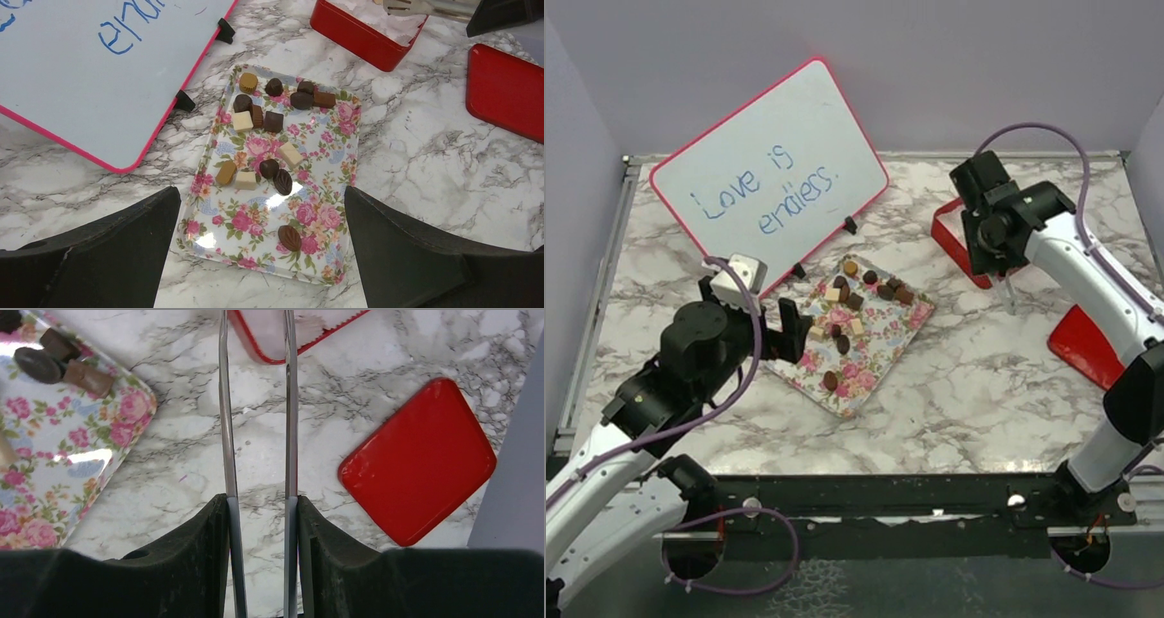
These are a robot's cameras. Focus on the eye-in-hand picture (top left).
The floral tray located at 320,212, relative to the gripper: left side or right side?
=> Right
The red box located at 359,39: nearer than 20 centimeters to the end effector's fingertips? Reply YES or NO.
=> NO
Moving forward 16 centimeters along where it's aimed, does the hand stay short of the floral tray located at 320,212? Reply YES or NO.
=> NO
